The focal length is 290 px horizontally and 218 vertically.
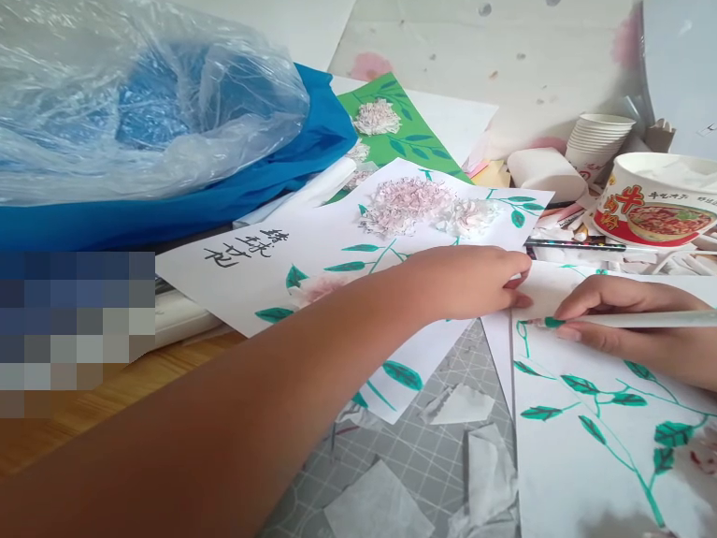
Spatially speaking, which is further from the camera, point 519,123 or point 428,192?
point 519,123

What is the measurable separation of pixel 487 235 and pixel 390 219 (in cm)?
9.6

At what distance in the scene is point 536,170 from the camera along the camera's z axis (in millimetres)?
319

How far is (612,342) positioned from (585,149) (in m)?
0.37

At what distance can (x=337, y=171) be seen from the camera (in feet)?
1.06

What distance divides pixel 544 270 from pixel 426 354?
134mm

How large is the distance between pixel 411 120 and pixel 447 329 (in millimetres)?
381

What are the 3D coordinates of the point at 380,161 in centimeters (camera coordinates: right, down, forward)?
(2.8, -19.4, 38.6)

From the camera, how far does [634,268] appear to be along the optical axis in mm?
213

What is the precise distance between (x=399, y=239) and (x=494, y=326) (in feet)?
0.44

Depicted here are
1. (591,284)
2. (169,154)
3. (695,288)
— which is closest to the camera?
(591,284)

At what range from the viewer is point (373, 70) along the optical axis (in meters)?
0.42

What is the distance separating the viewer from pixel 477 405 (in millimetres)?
159

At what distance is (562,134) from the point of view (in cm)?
35.8

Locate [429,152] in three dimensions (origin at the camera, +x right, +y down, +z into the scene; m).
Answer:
(0.092, -0.206, 0.364)

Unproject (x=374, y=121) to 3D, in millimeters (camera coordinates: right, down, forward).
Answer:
(20, -272, 392)

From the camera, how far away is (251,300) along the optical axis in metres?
0.23

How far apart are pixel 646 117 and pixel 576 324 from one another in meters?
0.38

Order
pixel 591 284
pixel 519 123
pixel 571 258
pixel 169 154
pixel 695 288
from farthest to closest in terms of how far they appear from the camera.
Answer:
pixel 519 123 → pixel 169 154 → pixel 571 258 → pixel 695 288 → pixel 591 284

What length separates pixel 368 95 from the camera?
41.4 cm

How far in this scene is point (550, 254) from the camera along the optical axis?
0.816 feet

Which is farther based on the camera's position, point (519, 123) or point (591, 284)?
point (519, 123)

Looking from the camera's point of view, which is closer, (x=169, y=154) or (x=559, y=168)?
(x=169, y=154)
